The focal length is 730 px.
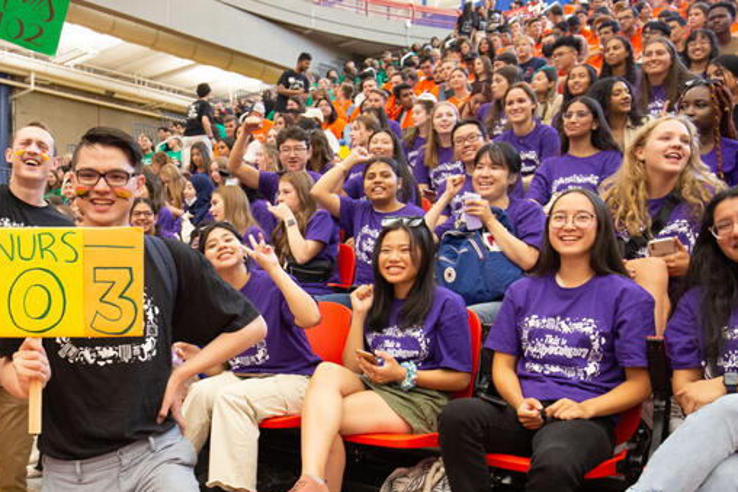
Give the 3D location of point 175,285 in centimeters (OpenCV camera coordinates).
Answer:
(-59, 12, 214)

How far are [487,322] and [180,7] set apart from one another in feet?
40.7

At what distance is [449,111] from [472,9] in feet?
30.0

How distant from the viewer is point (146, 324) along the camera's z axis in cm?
201

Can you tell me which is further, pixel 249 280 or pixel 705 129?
pixel 705 129

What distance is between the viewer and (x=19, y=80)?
15.3m

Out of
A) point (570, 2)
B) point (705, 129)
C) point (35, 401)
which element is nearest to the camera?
point (35, 401)

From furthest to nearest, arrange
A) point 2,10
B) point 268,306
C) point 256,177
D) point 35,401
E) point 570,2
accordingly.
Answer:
point 570,2
point 256,177
point 268,306
point 2,10
point 35,401

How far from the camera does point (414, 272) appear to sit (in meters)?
2.92

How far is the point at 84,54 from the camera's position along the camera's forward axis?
49.4ft

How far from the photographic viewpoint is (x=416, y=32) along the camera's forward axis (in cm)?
2055

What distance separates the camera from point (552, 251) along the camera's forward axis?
274cm

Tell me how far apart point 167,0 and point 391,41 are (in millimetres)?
7913

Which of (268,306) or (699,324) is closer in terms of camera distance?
(699,324)

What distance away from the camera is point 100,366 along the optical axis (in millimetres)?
1966

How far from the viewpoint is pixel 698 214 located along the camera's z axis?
328cm

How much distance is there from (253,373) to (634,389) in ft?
4.86

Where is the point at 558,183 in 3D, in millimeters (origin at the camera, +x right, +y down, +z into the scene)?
(916, -299, 4116)

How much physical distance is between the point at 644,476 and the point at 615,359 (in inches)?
26.0

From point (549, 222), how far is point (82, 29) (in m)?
13.2

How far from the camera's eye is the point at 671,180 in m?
3.39

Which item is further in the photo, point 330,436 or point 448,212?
point 448,212

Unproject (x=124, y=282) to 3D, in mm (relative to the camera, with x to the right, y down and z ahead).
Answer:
(-631, 91, 1794)
